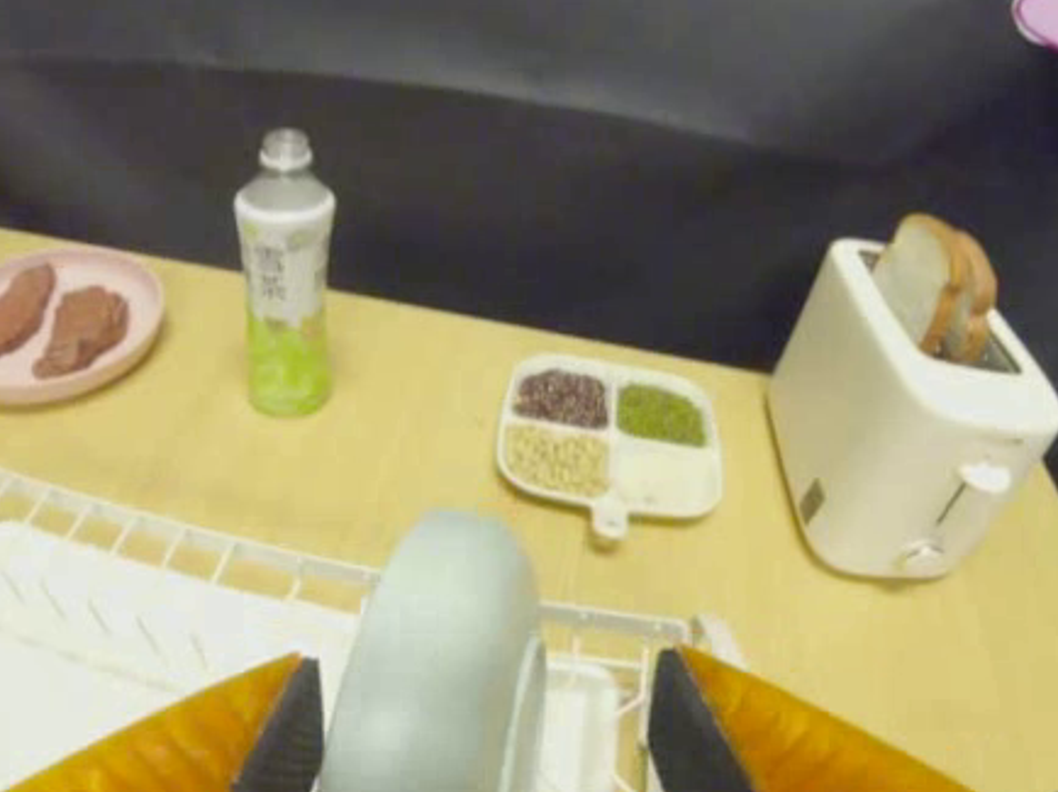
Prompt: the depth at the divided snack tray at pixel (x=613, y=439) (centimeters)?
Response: About 57.4 centimeters

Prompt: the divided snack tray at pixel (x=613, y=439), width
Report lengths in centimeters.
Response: About 17.2 centimeters

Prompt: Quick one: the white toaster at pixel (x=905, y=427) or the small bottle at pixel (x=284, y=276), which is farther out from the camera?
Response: The small bottle

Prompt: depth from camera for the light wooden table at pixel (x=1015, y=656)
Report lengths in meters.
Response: About 0.438 meters

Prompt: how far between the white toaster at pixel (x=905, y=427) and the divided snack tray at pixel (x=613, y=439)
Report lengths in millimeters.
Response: About 223 millimeters

